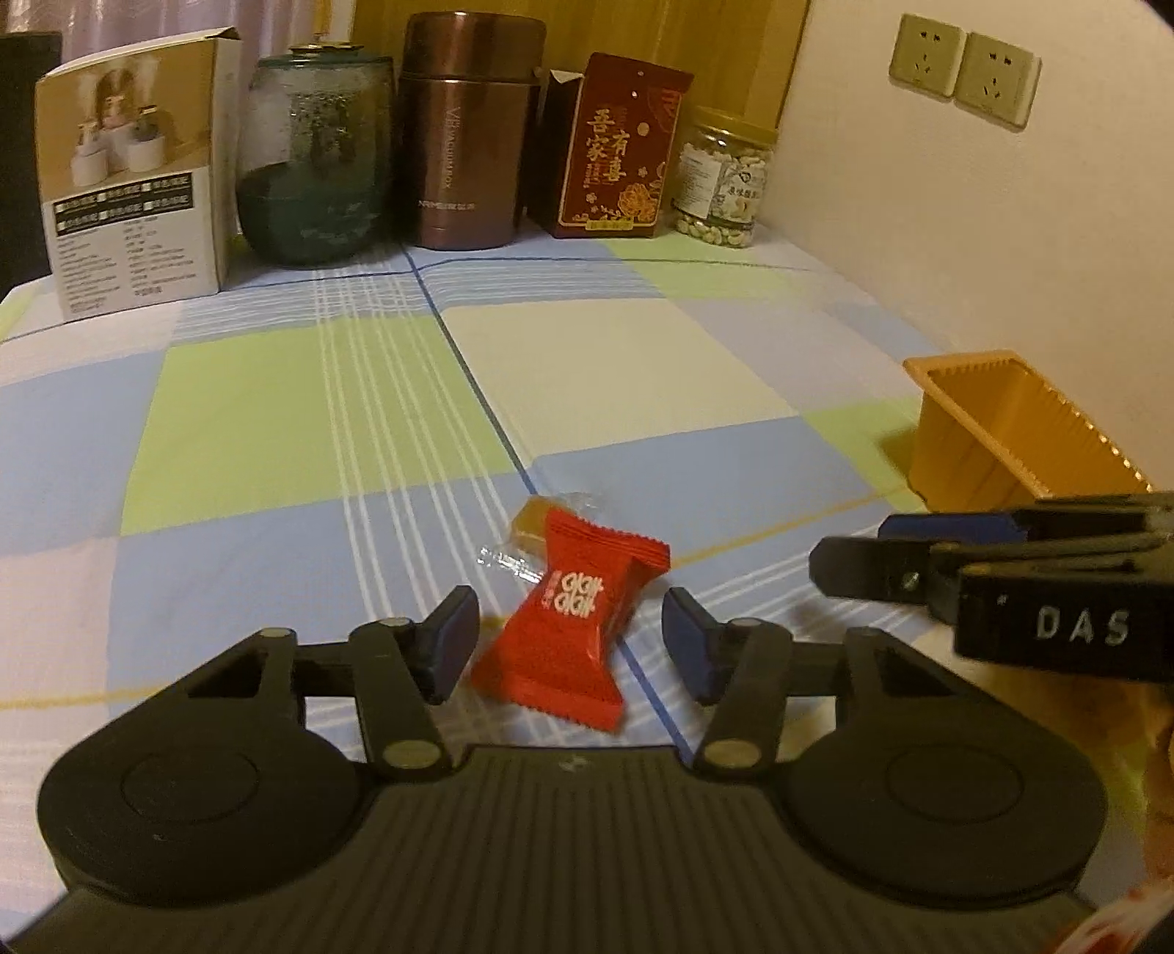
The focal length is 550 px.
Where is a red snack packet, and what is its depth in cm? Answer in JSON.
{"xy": [569, 624], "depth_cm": 16.0}
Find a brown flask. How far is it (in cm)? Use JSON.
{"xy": [470, 133], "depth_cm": 35.1}
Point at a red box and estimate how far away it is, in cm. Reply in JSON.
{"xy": [619, 147], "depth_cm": 41.3}
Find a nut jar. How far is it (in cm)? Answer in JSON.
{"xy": [723, 187], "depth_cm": 48.3}
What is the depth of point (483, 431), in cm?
25.2
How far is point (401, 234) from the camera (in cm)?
41.0
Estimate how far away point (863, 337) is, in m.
0.425
